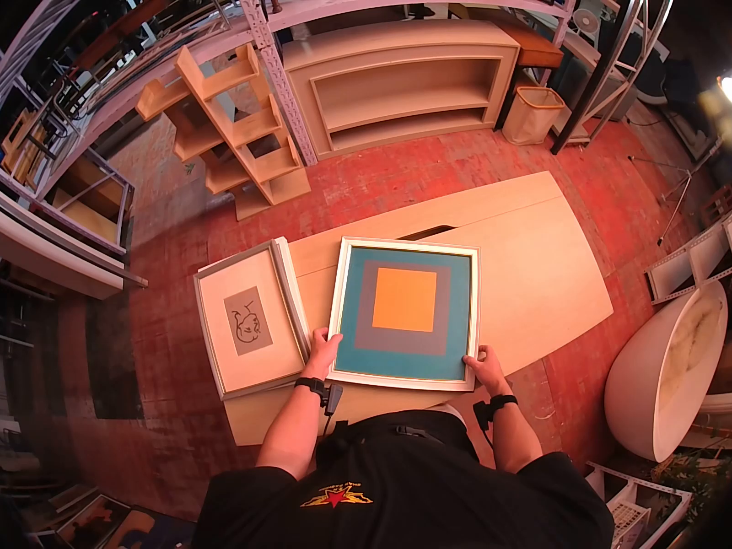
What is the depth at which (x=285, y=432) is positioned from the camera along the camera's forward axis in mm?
413

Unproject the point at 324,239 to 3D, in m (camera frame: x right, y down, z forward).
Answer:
(-0.123, -0.103, 0.827)

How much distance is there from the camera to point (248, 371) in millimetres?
700

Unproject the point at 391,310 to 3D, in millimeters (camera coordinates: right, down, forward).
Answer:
(66, 94, 734)

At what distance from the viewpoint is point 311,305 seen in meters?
0.78

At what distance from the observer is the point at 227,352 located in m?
0.72

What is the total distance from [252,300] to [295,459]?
0.50 metres

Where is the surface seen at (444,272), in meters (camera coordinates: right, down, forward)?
(0.215, -0.004, 0.752)

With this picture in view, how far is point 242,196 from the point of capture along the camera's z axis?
181.7 cm

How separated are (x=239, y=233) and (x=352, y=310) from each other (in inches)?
53.87

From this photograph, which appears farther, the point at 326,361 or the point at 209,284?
the point at 209,284

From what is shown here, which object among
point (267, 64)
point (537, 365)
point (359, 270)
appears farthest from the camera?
point (537, 365)

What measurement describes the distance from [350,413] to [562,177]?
6.863 ft

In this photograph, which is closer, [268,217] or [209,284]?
[209,284]

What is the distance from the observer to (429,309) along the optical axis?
72.8cm

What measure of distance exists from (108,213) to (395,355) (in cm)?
301.2

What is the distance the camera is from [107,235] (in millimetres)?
1815

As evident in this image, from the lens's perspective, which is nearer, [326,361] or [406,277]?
[326,361]

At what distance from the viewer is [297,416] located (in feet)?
1.47

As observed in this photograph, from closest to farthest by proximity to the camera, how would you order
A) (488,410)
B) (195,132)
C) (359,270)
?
(488,410), (359,270), (195,132)

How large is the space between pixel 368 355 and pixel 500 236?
0.53 metres

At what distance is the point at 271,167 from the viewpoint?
159.4 centimetres

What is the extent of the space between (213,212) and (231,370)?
154.0cm
